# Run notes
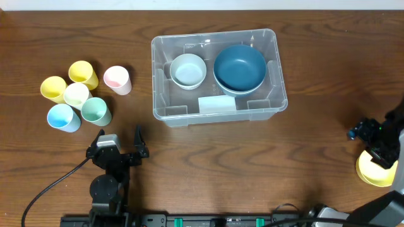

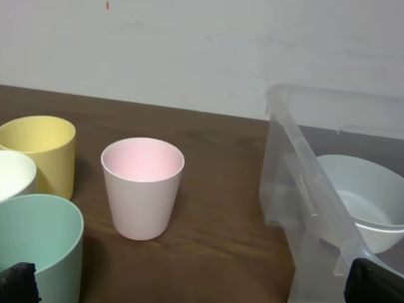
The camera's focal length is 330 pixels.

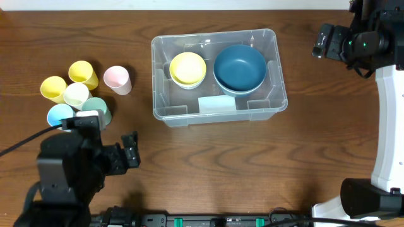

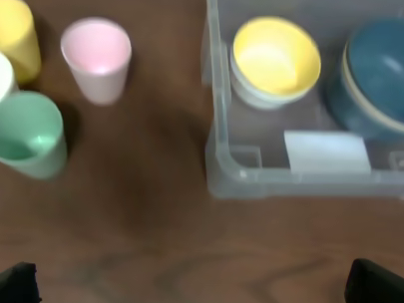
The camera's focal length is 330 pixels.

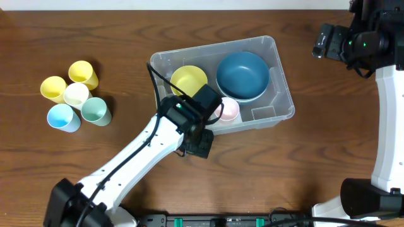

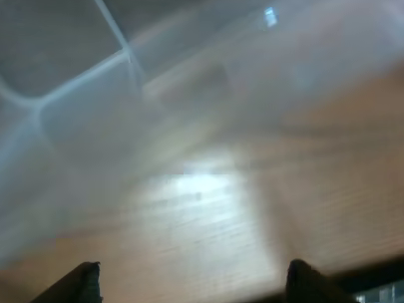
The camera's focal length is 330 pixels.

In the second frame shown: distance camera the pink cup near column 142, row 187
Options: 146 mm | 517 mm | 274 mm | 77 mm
274 mm
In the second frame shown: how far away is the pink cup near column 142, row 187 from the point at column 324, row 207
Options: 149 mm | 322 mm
149 mm
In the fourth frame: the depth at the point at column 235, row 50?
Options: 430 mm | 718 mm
430 mm
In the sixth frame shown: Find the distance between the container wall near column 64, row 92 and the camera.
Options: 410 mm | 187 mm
187 mm
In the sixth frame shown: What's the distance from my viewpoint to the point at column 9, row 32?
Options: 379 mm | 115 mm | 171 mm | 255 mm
171 mm
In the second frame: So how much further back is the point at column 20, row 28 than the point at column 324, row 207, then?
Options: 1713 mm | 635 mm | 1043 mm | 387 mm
387 mm
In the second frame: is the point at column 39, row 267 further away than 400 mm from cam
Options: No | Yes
No
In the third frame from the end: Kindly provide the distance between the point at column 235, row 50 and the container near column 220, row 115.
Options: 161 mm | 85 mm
161 mm
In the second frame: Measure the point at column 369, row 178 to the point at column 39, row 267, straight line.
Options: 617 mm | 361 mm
361 mm
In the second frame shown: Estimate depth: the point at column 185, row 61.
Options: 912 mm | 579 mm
579 mm
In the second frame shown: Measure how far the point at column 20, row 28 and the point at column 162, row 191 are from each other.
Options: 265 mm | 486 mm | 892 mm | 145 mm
486 mm
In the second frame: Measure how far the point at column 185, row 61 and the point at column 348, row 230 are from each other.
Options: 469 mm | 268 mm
469 mm
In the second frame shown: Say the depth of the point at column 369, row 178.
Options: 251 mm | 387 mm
387 mm
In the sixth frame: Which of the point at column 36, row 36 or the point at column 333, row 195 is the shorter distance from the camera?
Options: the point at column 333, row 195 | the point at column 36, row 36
the point at column 36, row 36
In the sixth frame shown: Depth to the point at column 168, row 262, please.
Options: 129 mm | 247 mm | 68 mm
247 mm
